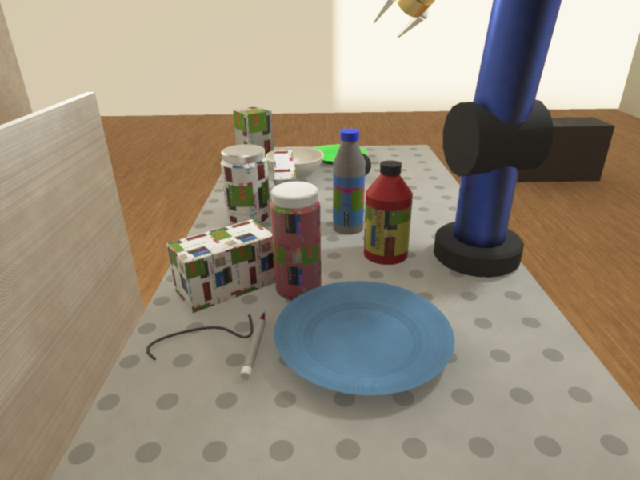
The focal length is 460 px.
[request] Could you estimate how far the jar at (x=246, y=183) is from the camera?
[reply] The camera is 774 millimeters from the jar at (x=246, y=183).
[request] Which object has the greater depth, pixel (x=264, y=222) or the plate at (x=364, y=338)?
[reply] Farther: pixel (x=264, y=222)
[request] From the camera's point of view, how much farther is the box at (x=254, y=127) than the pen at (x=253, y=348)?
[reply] By about 563 millimeters.
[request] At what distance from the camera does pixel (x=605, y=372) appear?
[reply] I'd estimate 481 millimeters.
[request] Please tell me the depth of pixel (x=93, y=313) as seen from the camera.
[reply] About 1180 millimeters from the camera.
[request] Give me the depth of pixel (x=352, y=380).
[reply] Depth: 460 millimeters.
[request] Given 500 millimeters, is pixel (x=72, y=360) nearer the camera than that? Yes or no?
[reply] no
